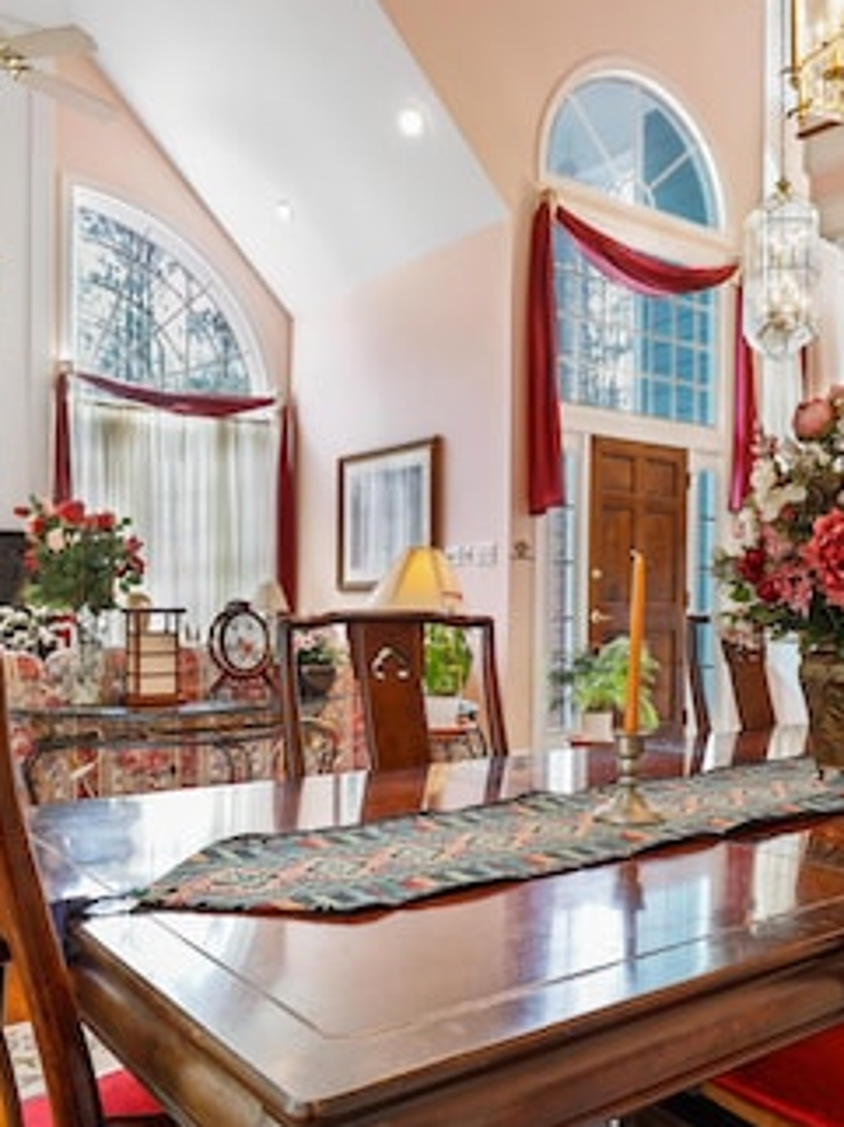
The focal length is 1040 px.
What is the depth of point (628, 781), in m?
1.45
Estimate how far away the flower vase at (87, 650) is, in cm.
348.8
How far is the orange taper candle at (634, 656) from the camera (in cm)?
133.2
